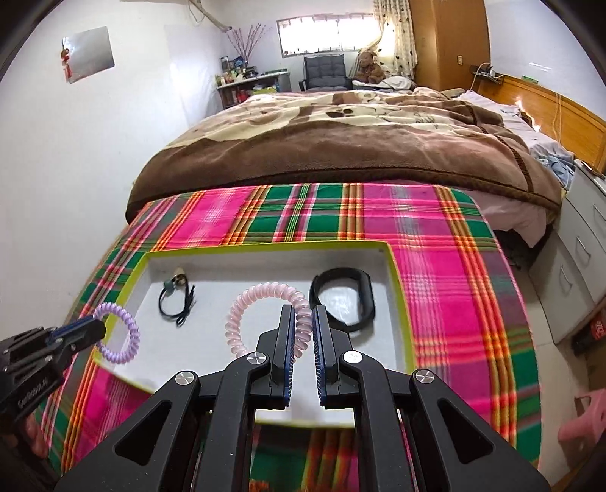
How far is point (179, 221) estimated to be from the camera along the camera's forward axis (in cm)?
34.0

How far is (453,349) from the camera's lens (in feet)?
0.495

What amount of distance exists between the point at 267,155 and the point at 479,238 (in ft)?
1.942

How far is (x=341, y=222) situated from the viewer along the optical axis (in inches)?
10.98

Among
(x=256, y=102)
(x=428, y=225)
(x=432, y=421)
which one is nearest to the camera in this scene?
(x=432, y=421)

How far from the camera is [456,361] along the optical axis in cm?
14.2

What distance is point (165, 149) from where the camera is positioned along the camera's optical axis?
75.7cm

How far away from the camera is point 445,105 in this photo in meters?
0.855

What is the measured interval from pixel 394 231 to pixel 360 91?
1315 millimetres

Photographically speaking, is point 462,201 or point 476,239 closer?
point 476,239

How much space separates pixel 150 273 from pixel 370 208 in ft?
0.972

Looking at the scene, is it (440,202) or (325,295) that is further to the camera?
(440,202)

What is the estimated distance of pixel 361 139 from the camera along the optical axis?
2.090 feet

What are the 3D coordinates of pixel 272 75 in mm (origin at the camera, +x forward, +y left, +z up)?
(1971, 317, 1930)

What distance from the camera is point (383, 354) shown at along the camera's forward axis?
16.2 centimetres

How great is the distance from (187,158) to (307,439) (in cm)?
83.4

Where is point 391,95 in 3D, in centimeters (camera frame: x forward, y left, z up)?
(103.1, -51.1, 90.6)

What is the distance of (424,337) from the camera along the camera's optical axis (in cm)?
16.6

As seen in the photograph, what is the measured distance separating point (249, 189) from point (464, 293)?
340 millimetres

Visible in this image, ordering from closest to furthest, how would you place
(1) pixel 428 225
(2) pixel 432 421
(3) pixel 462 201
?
(2) pixel 432 421
(1) pixel 428 225
(3) pixel 462 201

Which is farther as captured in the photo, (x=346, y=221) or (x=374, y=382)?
(x=346, y=221)

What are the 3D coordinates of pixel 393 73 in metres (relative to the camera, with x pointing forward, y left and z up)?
(1.852, -1.022, 1.998)

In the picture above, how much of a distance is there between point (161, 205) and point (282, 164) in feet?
1.186
